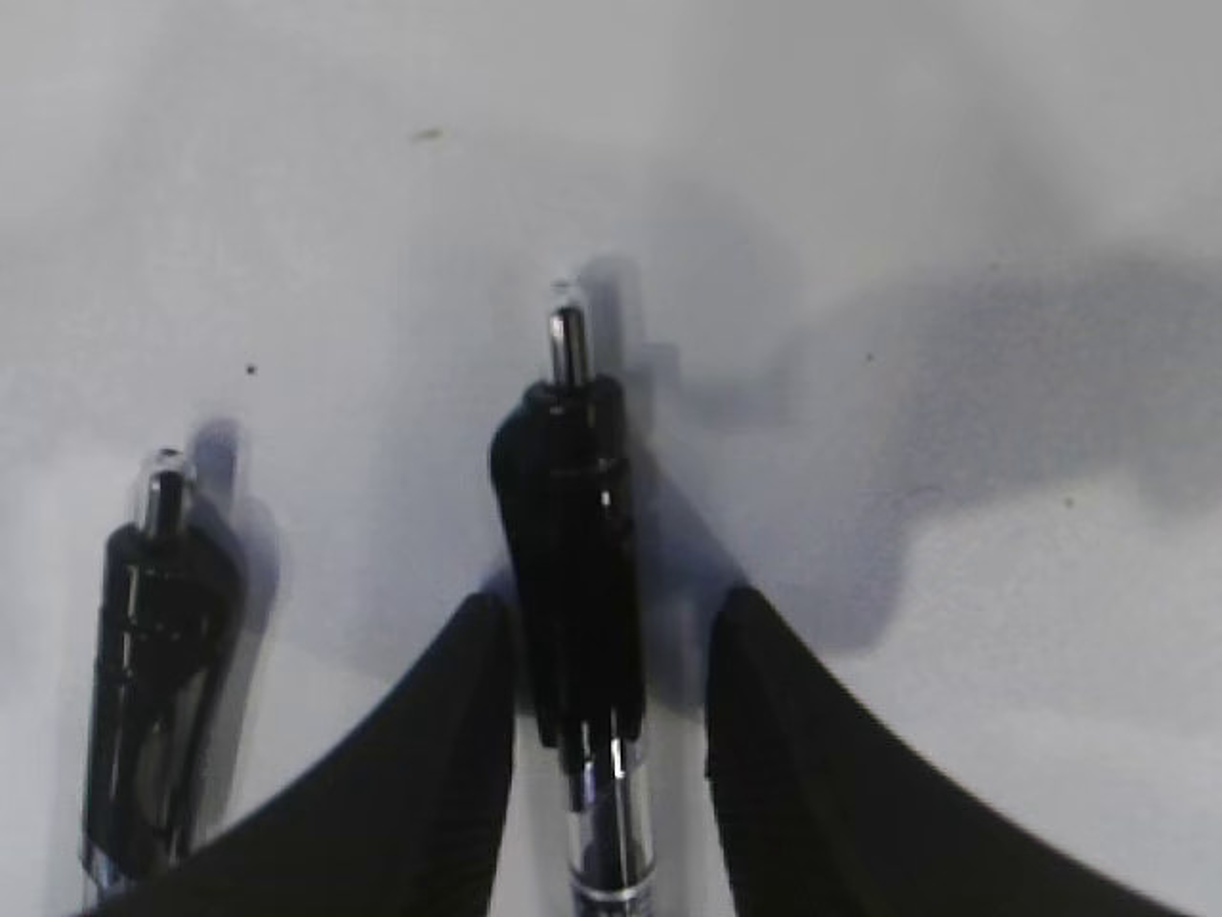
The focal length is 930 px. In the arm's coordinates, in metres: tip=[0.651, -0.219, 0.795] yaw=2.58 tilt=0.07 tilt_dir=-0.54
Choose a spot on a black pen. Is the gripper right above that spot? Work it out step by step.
Black pen: pixel (583, 633)
Spot straight below the gripper: (606, 619)
Error right in the picture ≈ -0.002 m
Error up in the picture ≈ 0.006 m
Picture right, in the arm's axes = (cos(yaw), sin(yaw)) = (cos(2.58), sin(2.58)) = (-0.846, 0.533)
Picture up, in the arm's axes = (-sin(yaw), cos(yaw)) = (-0.533, -0.846)
Move = error right × picture right + error up × picture up = -0.002 × (-0.846, 0.533) + 0.006 × (-0.533, -0.846) = (-0.002, -0.006) m
New position = tip + move = (0.651, -0.219) + (-0.002, -0.006) = (0.649, -0.225) m
Length of the move = √((-0.002)² + (-0.006)²) = 0.006 m
Lined up (within 0.02 m)? 0.006 < 0.02, so yes
